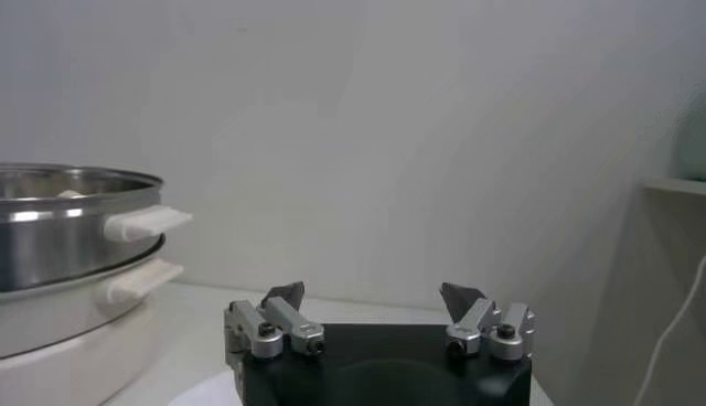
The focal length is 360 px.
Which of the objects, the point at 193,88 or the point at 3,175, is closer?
the point at 3,175

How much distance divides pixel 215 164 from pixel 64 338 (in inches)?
14.83

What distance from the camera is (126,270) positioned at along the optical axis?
1.163 feet

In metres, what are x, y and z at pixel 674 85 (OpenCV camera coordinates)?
(0.515, -0.193, 0.581)

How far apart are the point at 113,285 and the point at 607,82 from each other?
2.421 feet

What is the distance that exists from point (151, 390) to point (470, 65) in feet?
2.072

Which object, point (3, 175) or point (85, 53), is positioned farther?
point (85, 53)

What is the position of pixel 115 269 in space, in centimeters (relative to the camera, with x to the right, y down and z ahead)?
(-22.8, 6.1, 33.8)

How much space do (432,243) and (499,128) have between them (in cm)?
22.6

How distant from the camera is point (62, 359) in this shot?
1.036 feet

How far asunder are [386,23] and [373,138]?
0.188 m

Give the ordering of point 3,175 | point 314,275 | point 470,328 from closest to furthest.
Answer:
1. point 470,328
2. point 3,175
3. point 314,275

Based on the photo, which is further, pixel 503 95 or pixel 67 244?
pixel 503 95

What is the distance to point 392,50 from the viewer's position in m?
0.598

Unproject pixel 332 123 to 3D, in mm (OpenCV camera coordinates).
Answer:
(-42, -140, 621)

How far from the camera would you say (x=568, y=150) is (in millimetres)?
605

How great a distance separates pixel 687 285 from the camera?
63.1 cm

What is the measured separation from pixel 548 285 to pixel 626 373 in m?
0.231

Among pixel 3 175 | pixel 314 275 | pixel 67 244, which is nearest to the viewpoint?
pixel 67 244

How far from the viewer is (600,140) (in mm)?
599

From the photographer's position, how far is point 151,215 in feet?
1.184

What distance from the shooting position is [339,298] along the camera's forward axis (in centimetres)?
66.9

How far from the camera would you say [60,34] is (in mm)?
623
